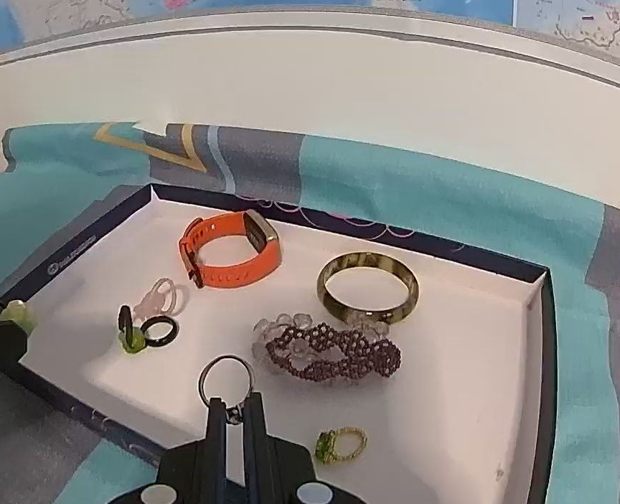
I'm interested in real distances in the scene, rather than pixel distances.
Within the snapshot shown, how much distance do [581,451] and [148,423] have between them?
216mm

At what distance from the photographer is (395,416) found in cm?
19.5

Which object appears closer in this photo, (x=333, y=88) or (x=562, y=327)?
(x=562, y=327)

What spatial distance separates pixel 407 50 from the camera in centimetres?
30.3

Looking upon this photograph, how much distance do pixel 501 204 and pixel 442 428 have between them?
191 millimetres

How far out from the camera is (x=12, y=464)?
160mm

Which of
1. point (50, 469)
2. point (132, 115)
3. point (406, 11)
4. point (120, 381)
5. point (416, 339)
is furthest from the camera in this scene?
point (132, 115)

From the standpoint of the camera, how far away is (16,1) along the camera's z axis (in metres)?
0.39

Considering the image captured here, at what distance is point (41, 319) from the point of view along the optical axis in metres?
0.24

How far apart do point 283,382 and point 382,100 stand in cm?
23.1

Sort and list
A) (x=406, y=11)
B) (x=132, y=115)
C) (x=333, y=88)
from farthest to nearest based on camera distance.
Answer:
(x=132, y=115)
(x=333, y=88)
(x=406, y=11)

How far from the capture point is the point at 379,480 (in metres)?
0.17

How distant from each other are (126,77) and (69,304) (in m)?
0.27

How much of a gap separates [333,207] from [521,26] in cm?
21.5

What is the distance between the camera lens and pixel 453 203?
0.33 metres

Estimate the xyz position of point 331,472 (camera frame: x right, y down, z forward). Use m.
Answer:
(0.012, 0.092, 0.171)

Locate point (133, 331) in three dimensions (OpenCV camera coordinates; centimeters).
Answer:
(-9.5, 4.3, 22.4)

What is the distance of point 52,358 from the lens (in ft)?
0.71

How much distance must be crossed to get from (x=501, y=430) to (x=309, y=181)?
0.25 meters

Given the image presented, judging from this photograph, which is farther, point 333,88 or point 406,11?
point 333,88

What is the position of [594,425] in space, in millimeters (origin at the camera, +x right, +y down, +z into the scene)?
(155, 83, 184)

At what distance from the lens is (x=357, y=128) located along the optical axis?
13.83 inches

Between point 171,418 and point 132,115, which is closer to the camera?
point 171,418
